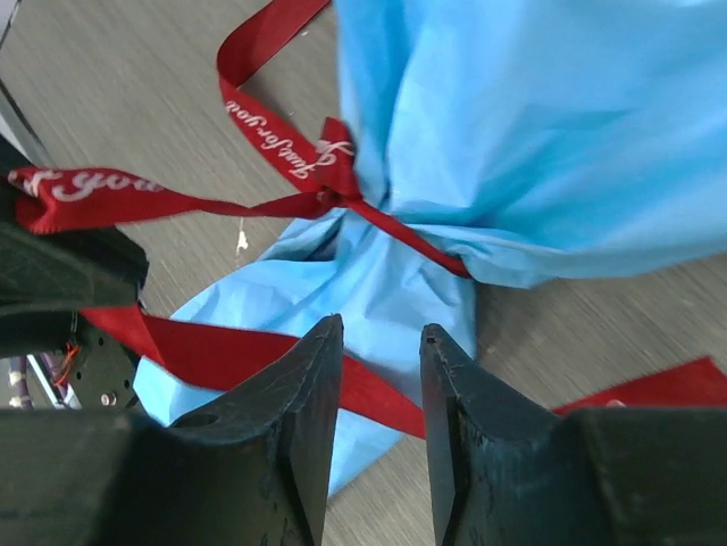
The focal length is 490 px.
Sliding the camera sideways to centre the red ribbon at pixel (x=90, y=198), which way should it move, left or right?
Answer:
left
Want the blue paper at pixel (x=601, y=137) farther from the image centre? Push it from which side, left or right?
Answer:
left
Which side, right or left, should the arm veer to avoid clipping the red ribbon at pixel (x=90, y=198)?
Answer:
right
